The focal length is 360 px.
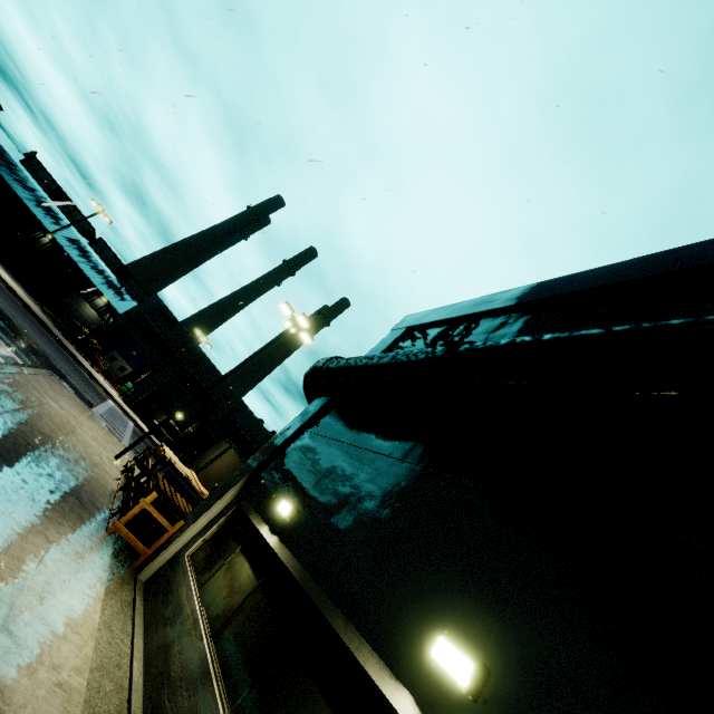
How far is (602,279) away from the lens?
7316mm

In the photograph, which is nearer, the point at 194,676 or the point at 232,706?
the point at 232,706

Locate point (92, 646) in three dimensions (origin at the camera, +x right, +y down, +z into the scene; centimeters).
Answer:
(-364, 398, 491)

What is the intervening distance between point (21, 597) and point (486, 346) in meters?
7.01

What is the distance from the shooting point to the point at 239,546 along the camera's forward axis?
7293 mm

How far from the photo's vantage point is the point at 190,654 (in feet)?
17.5

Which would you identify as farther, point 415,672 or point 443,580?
point 443,580

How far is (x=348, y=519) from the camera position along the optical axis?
19.4ft

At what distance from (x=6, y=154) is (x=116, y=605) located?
5927cm

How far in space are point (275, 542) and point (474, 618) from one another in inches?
161

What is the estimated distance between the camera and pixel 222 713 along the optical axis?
4.27m

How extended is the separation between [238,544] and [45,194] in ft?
196

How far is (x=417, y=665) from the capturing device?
347cm

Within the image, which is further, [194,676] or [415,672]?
[194,676]

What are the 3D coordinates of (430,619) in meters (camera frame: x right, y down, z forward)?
(0.77, 2.78, 3.77)

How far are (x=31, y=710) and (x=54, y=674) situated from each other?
601 mm

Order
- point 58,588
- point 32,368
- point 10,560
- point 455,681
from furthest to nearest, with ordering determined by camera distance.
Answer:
point 32,368 → point 58,588 → point 10,560 → point 455,681

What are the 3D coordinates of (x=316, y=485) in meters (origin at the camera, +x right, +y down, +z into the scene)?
(-0.84, 2.66, 7.38)

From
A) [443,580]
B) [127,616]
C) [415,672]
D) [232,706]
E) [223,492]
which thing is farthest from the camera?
[223,492]

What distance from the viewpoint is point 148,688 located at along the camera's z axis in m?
5.23

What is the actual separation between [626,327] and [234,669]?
6524mm

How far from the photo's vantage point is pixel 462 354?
567cm

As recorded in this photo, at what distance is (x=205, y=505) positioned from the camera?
30.3 feet
